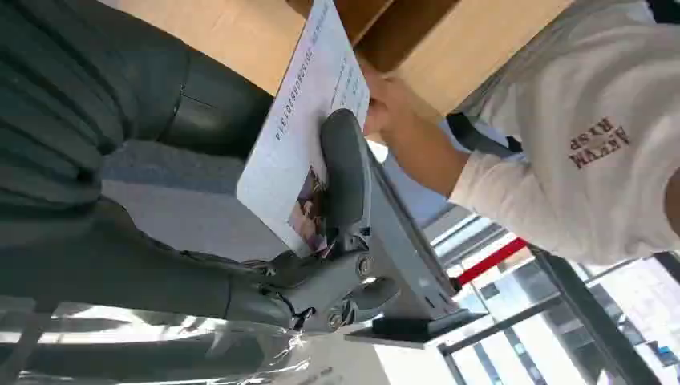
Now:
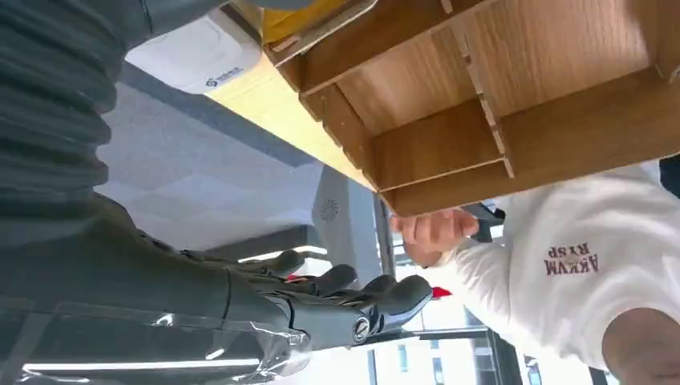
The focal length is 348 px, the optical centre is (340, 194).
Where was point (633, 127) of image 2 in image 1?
out of view
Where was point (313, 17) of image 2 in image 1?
out of view
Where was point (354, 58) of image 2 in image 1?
out of view
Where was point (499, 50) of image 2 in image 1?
out of view
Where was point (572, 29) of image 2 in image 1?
out of view
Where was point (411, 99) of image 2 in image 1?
out of view
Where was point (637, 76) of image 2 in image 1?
out of view
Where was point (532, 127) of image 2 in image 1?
out of view
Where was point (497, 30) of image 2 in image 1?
out of view
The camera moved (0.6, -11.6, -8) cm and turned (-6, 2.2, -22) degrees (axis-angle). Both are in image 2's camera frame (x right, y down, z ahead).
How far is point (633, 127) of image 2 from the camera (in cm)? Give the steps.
In image 1: out of view, so can't triangulate
Depth ~ 22.6 cm
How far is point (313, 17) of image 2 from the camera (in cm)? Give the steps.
In image 1: out of view, so can't triangulate
Depth ~ 19.8 cm
